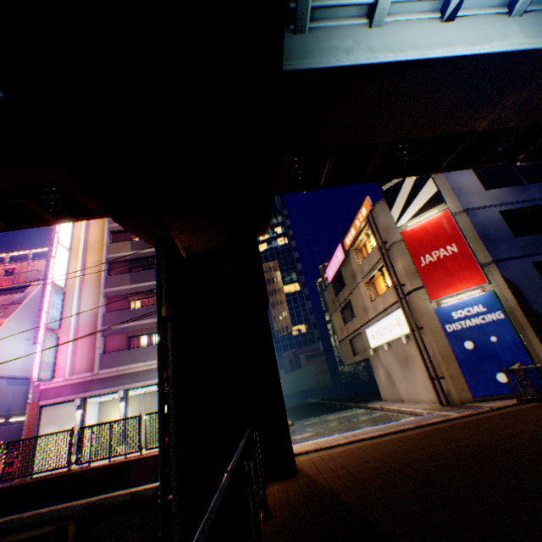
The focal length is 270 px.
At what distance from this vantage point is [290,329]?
44.9m

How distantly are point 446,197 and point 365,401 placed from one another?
1661 centimetres

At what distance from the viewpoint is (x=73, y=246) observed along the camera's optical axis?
77.7 ft

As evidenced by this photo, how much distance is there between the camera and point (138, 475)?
8.57m

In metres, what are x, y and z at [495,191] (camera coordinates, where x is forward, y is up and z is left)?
(14.59, 4.26, -12.10)

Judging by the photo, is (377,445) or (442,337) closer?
(377,445)

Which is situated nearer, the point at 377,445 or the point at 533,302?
the point at 377,445

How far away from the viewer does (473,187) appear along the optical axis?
14672mm

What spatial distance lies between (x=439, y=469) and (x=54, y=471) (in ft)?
80.4

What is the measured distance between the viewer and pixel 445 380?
13.5 meters

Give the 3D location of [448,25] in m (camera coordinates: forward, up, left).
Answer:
(6.27, 5.67, -4.10)

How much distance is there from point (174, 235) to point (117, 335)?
60.6ft

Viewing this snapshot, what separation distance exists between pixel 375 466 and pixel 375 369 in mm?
16690

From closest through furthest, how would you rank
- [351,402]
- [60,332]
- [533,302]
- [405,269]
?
[533,302] < [405,269] < [60,332] < [351,402]

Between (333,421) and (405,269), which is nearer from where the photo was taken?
(405,269)

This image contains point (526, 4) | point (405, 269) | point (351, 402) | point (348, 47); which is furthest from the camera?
point (351, 402)

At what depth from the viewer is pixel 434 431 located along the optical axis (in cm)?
803

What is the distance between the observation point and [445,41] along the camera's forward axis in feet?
19.7

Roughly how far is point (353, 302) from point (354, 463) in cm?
1796

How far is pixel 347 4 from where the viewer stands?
585cm

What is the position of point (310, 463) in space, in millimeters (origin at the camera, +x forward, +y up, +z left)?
(7352, -5227, -1068)

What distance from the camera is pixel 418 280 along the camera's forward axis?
14836mm

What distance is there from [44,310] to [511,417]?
85.7 ft
